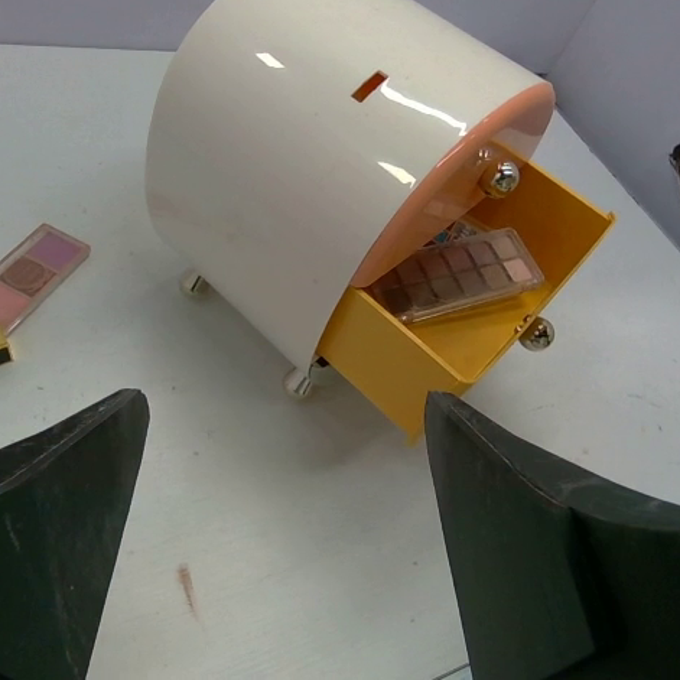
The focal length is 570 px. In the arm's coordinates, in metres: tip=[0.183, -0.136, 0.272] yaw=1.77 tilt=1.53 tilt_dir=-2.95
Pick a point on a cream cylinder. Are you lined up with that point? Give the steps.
Cream cylinder: pixel (325, 116)
Going straight down, the gripper lands at: (178, 608)
Offset right in the image ≈ 0.023 m
Offset up in the image ≈ 0.192 m
Image right, in the arm's axes = (cos(yaw), sin(yaw)) = (cos(1.77), sin(1.77)) = (-0.198, 0.980)
Image up, in the arm's axes = (-sin(yaw), cos(yaw)) = (-0.980, -0.198)
Move = offset right × image right + offset up × image up = 0.023 × (-0.198, 0.980) + 0.192 × (-0.980, -0.198) = (-0.193, -0.015) m
Goal = tip + move = (0.183, -0.136) + (-0.193, -0.015) = (-0.010, -0.151) m
Distance to move = √((-0.193)² + (-0.015)²) = 0.194 m
Lined up (within 0.02 m)? 0.194 ≥ 0.02, so no
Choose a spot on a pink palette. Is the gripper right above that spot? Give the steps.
Pink palette: pixel (7, 293)
Going straight down, the gripper lands at: (178, 608)
Offset right in the image ≈ -0.163 m
Offset up in the image ≈ 0.213 m
Image right, in the arm's axes = (cos(yaw), sin(yaw)) = (cos(1.77), sin(1.77)) = (-0.198, 0.980)
Image up, in the arm's axes = (-sin(yaw), cos(yaw)) = (-0.980, -0.198)
Move = offset right × image right + offset up × image up = -0.163 × (-0.198, 0.980) + 0.213 × (-0.980, -0.198) = (-0.176, -0.202) m
Goal = tip + move = (0.183, -0.136) + (-0.176, -0.202) = (0.007, -0.338) m
Distance to move = √((-0.176)² + (-0.202)²) = 0.268 m
Lined up (within 0.02 m)? 0.268 ≥ 0.02, so no
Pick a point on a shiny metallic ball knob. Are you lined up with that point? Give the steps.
Shiny metallic ball knob: pixel (498, 181)
Going straight down, the gripper lands at: (178, 608)
Offset right in the image ≈ 0.132 m
Offset up in the image ≈ 0.193 m
Image right, in the arm's axes = (cos(yaw), sin(yaw)) = (cos(1.77), sin(1.77)) = (-0.198, 0.980)
Image up, in the arm's axes = (-sin(yaw), cos(yaw)) = (-0.980, -0.198)
Move = offset right × image right + offset up × image up = 0.132 × (-0.198, 0.980) + 0.193 × (-0.980, -0.198) = (-0.215, 0.091) m
Goal = tip + move = (0.183, -0.136) + (-0.215, 0.091) = (-0.032, -0.045) m
Distance to move = √((-0.215)² + 0.091²) = 0.233 m
Lined up (within 0.02 m)? 0.233 ≥ 0.02, so no
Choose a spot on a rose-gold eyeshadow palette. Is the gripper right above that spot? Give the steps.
Rose-gold eyeshadow palette: pixel (485, 267)
Going straight down, the gripper lands at: (178, 608)
Offset right in the image ≈ 0.181 m
Offset up in the image ≈ 0.220 m
Image right, in the arm's axes = (cos(yaw), sin(yaw)) = (cos(1.77), sin(1.77)) = (-0.198, 0.980)
Image up, in the arm's axes = (-sin(yaw), cos(yaw)) = (-0.980, -0.198)
Move = offset right × image right + offset up × image up = 0.181 × (-0.198, 0.980) + 0.220 × (-0.980, -0.198) = (-0.251, 0.134) m
Goal = tip + move = (0.183, -0.136) + (-0.251, 0.134) = (-0.068, -0.002) m
Distance to move = √((-0.251)² + 0.134²) = 0.285 m
Lined up (within 0.02 m)? 0.285 ≥ 0.02, so no
